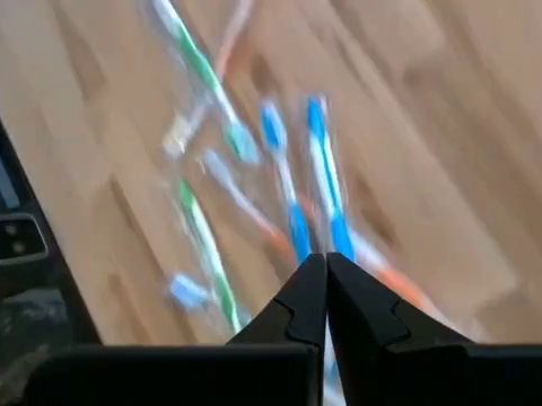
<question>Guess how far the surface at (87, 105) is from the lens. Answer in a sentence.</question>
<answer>Looking through the camera, the surface at (87, 105) is about 0.329 metres away.</answer>
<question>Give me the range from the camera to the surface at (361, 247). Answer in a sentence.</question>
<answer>Relative to the camera, the surface at (361, 247) sits at a depth of 0.233 metres.</answer>
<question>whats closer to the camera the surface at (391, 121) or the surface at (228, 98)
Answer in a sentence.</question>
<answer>Between the surface at (391, 121) and the surface at (228, 98), the one closer to the camera is the surface at (391, 121).</answer>
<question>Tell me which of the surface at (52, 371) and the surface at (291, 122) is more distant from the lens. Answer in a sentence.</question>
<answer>Of the surface at (52, 371) and the surface at (291, 122), the more remote from the camera is the surface at (291, 122).</answer>
